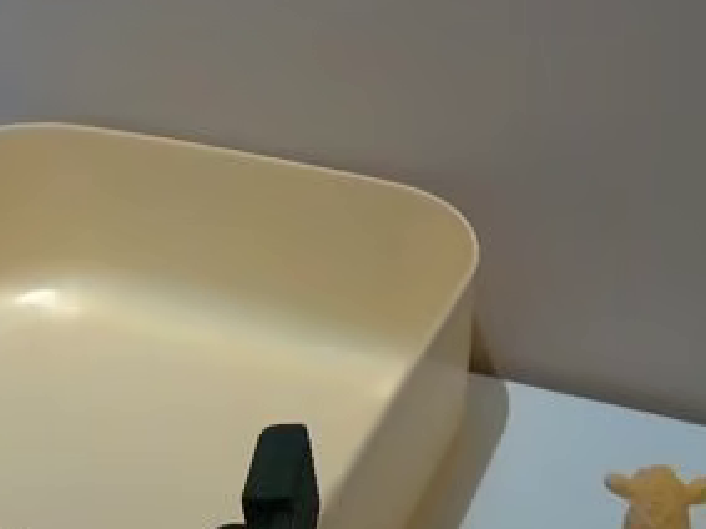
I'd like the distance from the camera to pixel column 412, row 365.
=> Roughly 0.286 m from the viewpoint.
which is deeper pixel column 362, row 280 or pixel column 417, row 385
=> I'd go with pixel column 362, row 280.
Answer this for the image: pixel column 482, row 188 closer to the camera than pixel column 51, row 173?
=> Yes.
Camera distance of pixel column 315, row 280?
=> Looks like 0.403 m.
